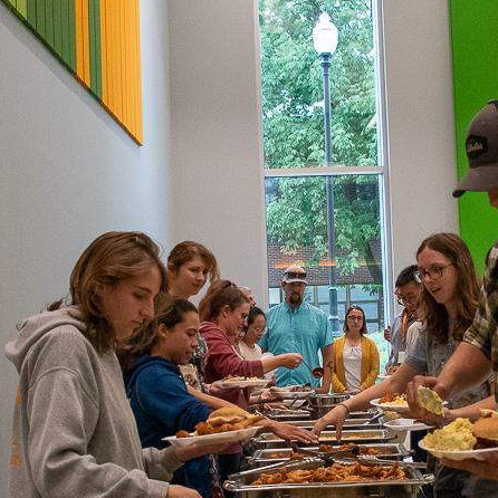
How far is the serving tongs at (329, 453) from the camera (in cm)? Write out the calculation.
Edge pixels: (291, 451), (360, 453)
True span: about 22.7 cm
Apparent span = sqrt((360 - 291)^2 + (453 - 451)^2) = 69 px
Focal length: about 860 px
Depth = focal length * true span / apparent span = 860 * 22.7 / 69 = 282.9 cm
